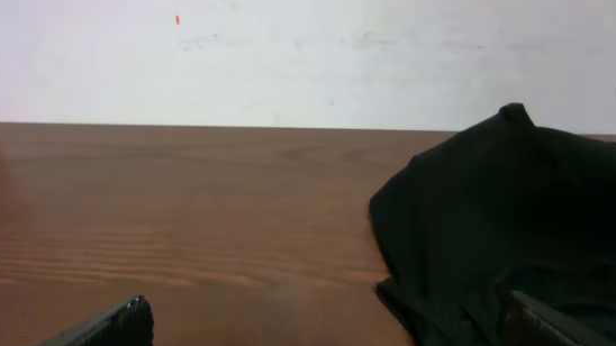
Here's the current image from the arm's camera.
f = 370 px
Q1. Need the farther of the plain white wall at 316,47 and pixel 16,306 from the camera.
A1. The plain white wall at 316,47

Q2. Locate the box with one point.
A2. No box visible

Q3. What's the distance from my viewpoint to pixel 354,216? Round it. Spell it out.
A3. Forty-one centimetres

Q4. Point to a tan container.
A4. Not in this picture

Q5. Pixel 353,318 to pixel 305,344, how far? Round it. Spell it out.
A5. Five centimetres

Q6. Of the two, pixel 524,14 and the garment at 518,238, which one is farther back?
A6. Pixel 524,14

